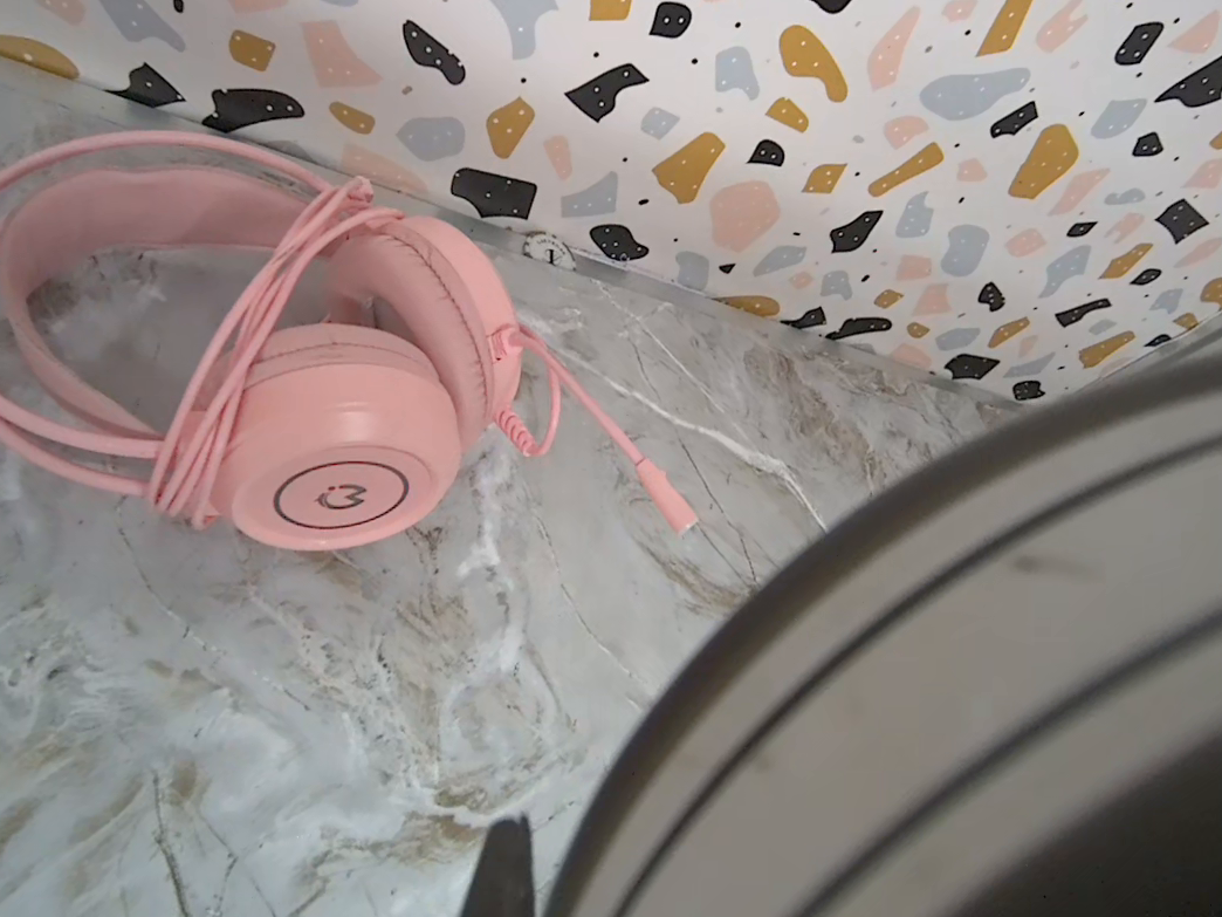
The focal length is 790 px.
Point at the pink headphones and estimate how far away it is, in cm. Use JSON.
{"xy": [333, 402], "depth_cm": 28.4}
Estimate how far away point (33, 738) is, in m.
0.273
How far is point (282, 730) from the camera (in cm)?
31.4
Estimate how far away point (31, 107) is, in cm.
37.6
